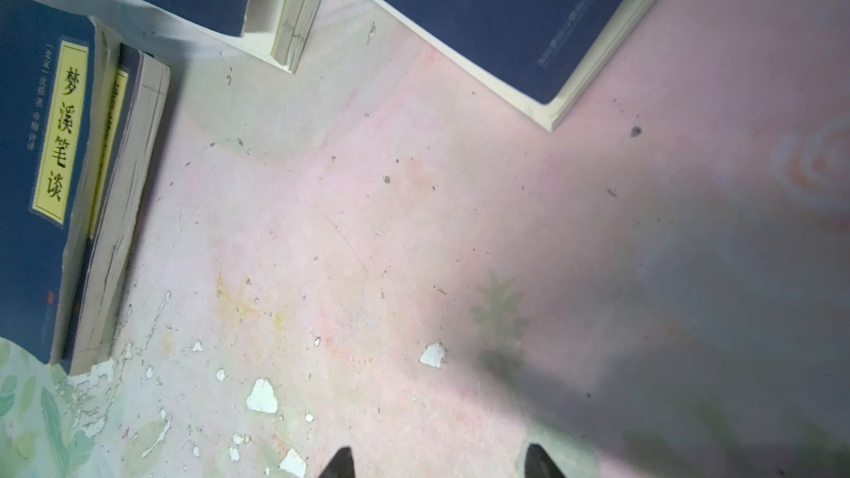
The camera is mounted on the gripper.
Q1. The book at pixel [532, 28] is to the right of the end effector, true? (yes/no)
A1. Yes.

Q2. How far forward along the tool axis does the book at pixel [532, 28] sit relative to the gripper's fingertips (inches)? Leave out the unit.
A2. 2.8

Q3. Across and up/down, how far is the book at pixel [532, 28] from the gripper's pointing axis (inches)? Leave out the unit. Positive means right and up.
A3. [1.4, 4.1]

